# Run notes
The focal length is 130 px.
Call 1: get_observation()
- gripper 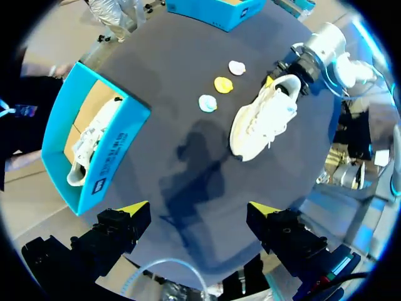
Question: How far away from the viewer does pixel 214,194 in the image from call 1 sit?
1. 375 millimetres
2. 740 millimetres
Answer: 1

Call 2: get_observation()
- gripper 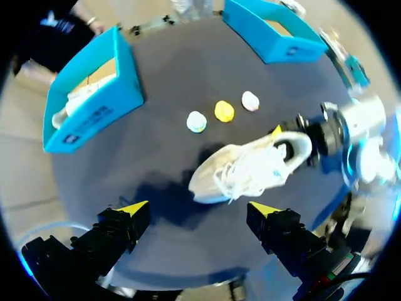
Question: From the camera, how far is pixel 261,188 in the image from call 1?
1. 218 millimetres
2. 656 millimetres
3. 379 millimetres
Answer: 3

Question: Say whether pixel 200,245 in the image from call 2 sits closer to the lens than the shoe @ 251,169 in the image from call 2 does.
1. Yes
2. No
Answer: 2

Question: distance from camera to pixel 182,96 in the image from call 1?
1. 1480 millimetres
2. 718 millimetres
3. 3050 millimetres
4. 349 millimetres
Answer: 4

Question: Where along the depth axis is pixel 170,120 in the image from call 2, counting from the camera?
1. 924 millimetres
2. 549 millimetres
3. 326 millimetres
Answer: 3

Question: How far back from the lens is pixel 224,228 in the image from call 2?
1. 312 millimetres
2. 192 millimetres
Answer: 1

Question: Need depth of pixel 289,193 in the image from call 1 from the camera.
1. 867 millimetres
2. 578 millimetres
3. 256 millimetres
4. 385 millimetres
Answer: 4

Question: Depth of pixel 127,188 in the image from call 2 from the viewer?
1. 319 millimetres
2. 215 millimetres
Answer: 1

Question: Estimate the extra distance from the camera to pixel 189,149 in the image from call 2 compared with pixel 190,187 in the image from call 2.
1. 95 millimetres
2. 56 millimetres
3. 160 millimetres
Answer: 2

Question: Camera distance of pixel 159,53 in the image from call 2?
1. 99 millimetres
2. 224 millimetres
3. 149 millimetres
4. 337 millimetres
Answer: 4

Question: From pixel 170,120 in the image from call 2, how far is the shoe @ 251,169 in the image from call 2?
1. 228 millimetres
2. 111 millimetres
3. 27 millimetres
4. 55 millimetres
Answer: 1

